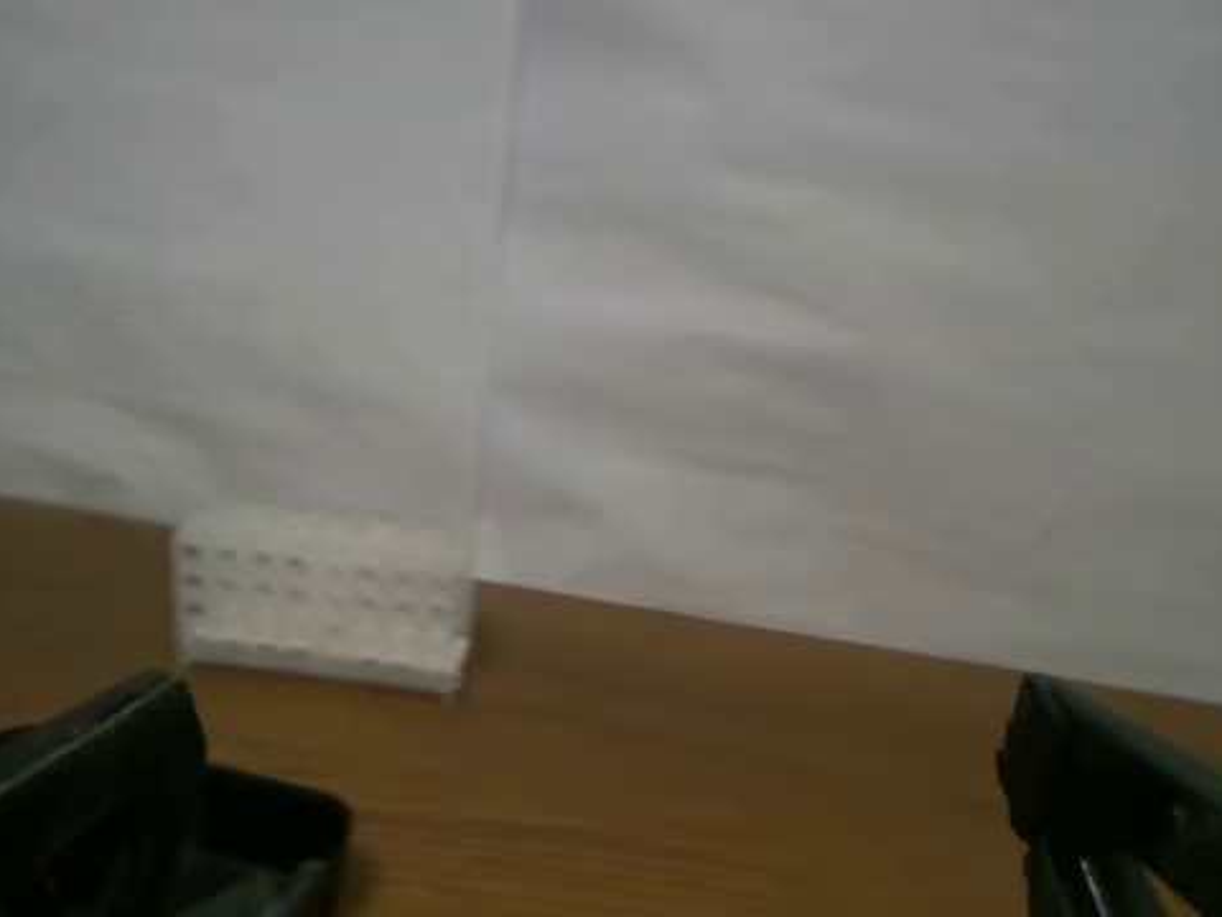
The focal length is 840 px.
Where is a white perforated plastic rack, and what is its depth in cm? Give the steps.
Location: (316, 597)
Opposite edges: (177, 577), (470, 614)
Apparent size = √((470 − 177)² + (614 − 577)²) = 295 px
Real size ≈ 19.0 cm
Distance from the camera = focal length × real size ÷ apparent size = 840 × 19.0 ÷ 295 = 54.1 cm
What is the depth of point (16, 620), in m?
0.57
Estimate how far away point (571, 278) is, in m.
0.61
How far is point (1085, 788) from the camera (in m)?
0.08
